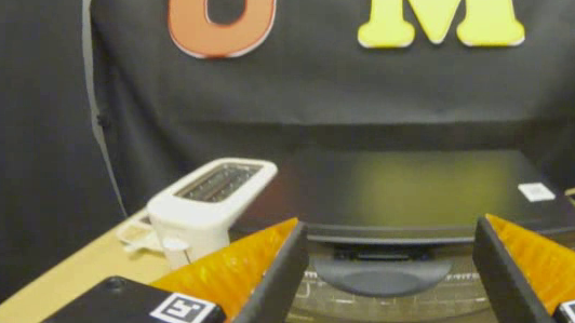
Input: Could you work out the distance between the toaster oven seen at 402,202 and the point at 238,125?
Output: ~49.8cm
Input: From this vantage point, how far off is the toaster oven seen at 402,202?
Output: ~32.8cm
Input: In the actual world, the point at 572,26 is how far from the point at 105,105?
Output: ~115.3cm
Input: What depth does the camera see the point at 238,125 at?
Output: ~75.6cm
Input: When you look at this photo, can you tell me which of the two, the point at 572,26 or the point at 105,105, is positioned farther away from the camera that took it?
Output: The point at 105,105
